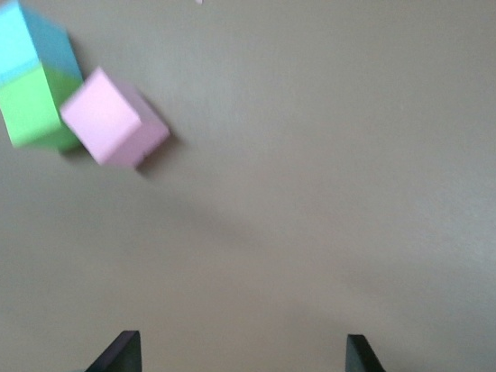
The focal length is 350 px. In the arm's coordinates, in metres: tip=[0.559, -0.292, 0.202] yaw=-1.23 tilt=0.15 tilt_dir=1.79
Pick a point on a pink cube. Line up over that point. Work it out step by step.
Pink cube: at (107, 114)
Going straight down, the gripper lands at: (286, 264)
Offset right in the picture ≈ -0.160 m
Offset up in the picture ≈ 0.151 m
Picture right, in the arm's axes = (cos(yaw), sin(yaw)) = (cos(-1.23), sin(-1.23)) = (0.334, -0.942)
Picture up, in the arm's axes = (-sin(yaw), cos(yaw)) = (0.942, 0.334)
Move = offset right * picture right + offset up * picture up = -0.160 * (0.334, -0.942) + 0.151 * (0.942, 0.334) = (0.089, 0.201) m
New position = tip + move = (0.559, -0.292) + (0.089, 0.201) = (0.648, -0.091) m
Length of the move = sqrt(0.089^2 + 0.201^2) = 0.220 m
Lined up already (within 0.02 m)? 0.220 >= 0.02, so no
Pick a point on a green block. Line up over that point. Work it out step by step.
Green block: at (30, 101)
Going straight down, the gripper lands at: (286, 264)
Offset right in the picture ≈ -0.241 m
Offset up in the picture ≈ 0.168 m
Picture right, in the arm's axes = (cos(yaw), sin(yaw)) = (cos(-1.23), sin(-1.23)) = (0.334, -0.942)
Picture up, in the arm's axes = (-sin(yaw), cos(yaw)) = (0.942, 0.334)
Move = offset right * picture right + offset up * picture up = -0.241 * (0.334, -0.942) + 0.168 * (0.942, 0.334) = (0.078, 0.283) m
New position = tip + move = (0.559, -0.292) + (0.078, 0.283) = (0.637, -0.009) m
Length of the move = sqrt(0.078^2 + 0.283^2) = 0.294 m
Lined up already (within 0.02 m)? 0.294 >= 0.02, so no
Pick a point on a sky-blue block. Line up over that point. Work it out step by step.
Sky-blue block: at (15, 40)
Going straight down, the gripper lands at: (286, 264)
Offset right in the picture ≈ -0.250 m
Offset up in the picture ≈ 0.226 m
Picture right, in the arm's axes = (cos(yaw), sin(yaw)) = (cos(-1.23), sin(-1.23)) = (0.334, -0.942)
Picture up, in the arm's axes = (-sin(yaw), cos(yaw)) = (0.942, 0.334)
Move = offset right * picture right + offset up * picture up = -0.250 * (0.334, -0.942) + 0.226 * (0.942, 0.334) = (0.129, 0.311) m
New position = tip + move = (0.559, -0.292) + (0.129, 0.311) = (0.688, 0.019) m
Length of the move = sqrt(0.129^2 + 0.311^2) = 0.337 m
Lined up already (within 0.02 m)? 0.337 >= 0.02, so no
